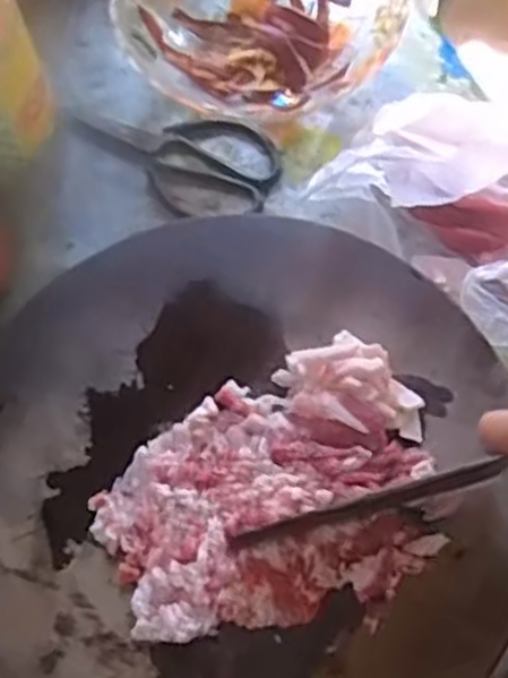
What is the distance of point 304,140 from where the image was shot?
697mm

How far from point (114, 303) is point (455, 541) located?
0.27 metres

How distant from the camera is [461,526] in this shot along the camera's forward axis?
1.736ft

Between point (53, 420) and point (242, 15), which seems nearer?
point (53, 420)

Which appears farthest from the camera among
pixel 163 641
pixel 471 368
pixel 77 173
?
pixel 77 173

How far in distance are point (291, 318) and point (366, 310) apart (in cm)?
5.0

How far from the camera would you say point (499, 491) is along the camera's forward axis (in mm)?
541

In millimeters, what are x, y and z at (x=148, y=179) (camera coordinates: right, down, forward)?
(-82, -123, 684)

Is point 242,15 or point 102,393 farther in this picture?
point 242,15

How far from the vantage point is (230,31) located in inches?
29.01

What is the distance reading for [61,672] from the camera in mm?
502

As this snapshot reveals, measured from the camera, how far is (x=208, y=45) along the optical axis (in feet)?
2.41

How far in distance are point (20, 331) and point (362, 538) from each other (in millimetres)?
265

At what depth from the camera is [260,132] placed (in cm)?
69.9

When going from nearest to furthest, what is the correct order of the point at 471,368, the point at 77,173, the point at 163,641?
the point at 163,641, the point at 471,368, the point at 77,173

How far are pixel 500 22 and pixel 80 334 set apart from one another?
1.40m

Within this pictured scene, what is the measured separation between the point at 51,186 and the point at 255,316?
0.22 meters

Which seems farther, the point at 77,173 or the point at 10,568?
the point at 77,173

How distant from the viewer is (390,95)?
2.362 ft

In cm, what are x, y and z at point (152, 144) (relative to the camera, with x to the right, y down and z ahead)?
(-8.0, -15.2, 69.5)

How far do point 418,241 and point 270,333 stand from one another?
0.15m

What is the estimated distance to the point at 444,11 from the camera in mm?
1686

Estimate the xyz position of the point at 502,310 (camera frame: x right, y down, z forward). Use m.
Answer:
(0.164, -0.018, 0.565)
